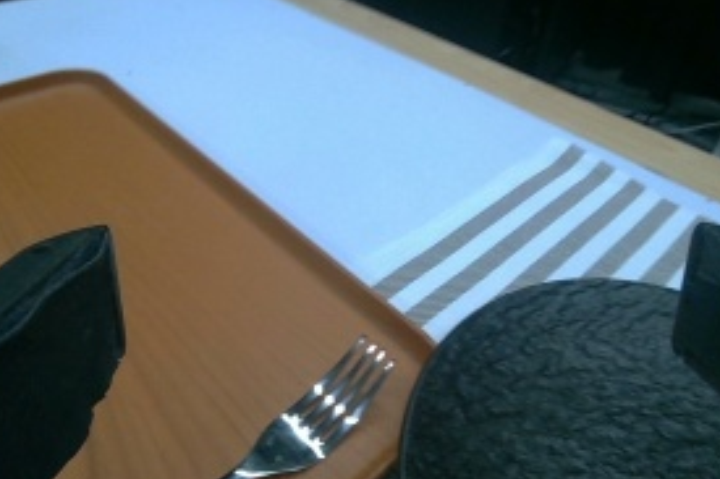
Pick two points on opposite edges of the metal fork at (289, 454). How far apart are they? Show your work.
Actual size ≈ 2.0 cm
Endpoints: (268, 431), (303, 470)
Apparent size = √((303 − 268)² + (470 − 431)²) = 52 px
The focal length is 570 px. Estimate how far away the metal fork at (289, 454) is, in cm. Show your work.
Distance = focal length × actual size / apparent size = 570 × 2.0 / 52 = 21.9 cm
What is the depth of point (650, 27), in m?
1.78
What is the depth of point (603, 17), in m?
1.88
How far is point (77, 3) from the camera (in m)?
0.57
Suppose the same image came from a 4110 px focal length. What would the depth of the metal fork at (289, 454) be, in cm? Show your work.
Distance = focal length × actual size / apparent size = 4110 × 2.0 / 52 = 158.1 cm
